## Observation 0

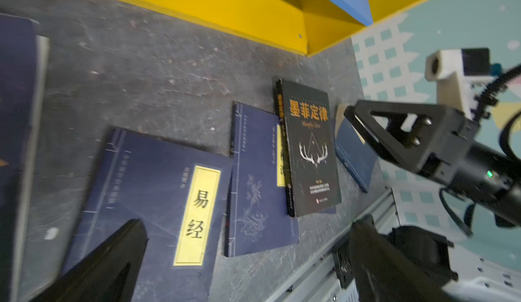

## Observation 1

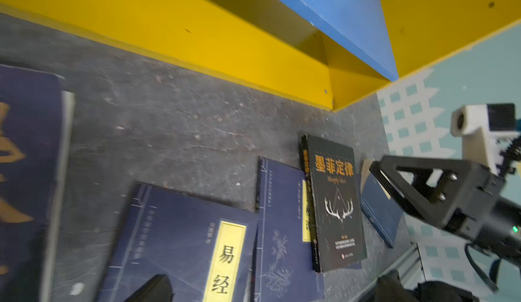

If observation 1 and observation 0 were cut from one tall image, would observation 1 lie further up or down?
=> up
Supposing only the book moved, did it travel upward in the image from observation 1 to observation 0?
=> yes
